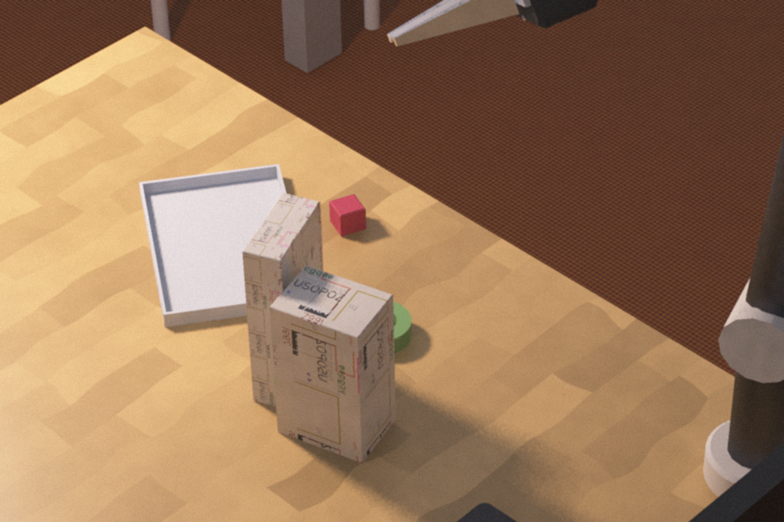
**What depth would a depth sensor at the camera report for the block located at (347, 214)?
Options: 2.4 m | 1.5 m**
2.4 m

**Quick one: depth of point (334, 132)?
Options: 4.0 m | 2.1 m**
4.0 m

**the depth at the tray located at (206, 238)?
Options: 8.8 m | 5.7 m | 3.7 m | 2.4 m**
2.4 m

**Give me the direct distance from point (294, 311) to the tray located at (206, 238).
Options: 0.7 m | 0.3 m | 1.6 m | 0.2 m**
0.3 m

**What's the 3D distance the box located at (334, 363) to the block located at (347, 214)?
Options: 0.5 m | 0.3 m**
0.3 m

